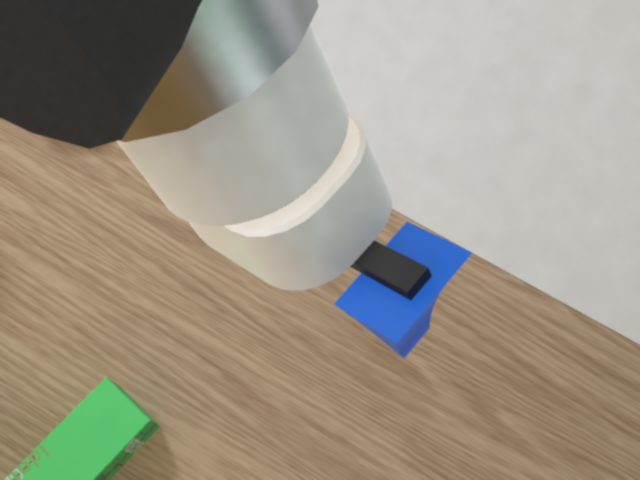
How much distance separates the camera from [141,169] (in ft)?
0.806

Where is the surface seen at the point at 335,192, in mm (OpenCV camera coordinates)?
(5, -15, 250)

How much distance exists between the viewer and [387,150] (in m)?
1.574

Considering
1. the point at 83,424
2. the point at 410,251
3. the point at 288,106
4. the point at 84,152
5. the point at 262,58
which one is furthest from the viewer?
the point at 84,152

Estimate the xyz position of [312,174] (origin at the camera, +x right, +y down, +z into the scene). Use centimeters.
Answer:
(-0.2, -2.0, 24.7)

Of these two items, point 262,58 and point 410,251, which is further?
point 410,251

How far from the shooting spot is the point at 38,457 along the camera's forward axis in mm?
546

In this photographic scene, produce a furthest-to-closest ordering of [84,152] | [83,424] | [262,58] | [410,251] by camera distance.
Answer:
[84,152], [83,424], [410,251], [262,58]

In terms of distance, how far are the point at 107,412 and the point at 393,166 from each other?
1.081m

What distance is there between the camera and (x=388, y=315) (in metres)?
0.261

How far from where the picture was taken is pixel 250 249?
0.260m

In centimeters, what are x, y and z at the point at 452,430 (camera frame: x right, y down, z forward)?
(9.9, 14.2, 59.1)

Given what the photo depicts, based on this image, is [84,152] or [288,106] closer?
[288,106]

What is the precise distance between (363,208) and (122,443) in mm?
358

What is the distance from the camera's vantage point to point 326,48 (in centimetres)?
164.9

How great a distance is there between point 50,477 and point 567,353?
1.273 ft

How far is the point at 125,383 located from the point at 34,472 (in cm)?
9.1

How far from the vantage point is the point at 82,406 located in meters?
0.558

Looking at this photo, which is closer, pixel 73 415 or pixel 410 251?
pixel 410 251

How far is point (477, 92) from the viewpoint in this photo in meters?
1.617

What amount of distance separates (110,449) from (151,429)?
3.6cm

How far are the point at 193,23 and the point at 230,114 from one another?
0.109 ft

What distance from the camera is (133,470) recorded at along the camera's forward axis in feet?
1.904
